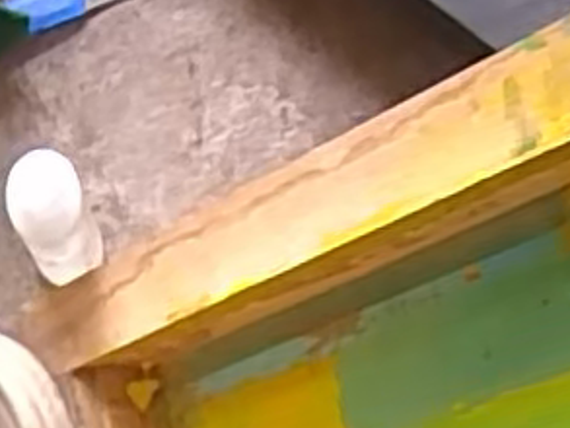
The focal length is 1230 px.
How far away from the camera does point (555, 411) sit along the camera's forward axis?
15.80 inches

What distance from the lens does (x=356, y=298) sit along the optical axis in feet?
1.493

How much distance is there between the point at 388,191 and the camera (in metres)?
0.408

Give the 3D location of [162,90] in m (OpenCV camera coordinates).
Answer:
(-0.059, -0.059, 0.586)

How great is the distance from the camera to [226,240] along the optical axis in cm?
45.0

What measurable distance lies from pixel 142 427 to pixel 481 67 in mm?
212

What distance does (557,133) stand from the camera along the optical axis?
0.371m

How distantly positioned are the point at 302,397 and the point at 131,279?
8.0cm

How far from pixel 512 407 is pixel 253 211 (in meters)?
0.111

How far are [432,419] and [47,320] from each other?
0.172 m

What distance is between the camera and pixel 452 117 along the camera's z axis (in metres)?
0.397

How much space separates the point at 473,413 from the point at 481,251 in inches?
2.12

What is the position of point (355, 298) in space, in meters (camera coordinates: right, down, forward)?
(0.025, 0.031, 0.455)

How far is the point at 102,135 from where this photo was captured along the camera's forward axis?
578 mm

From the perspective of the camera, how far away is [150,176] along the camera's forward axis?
0.572m

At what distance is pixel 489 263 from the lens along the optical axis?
1.392ft

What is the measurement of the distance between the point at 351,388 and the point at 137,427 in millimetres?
97

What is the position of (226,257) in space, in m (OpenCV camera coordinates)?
(-0.021, 0.016, 0.449)
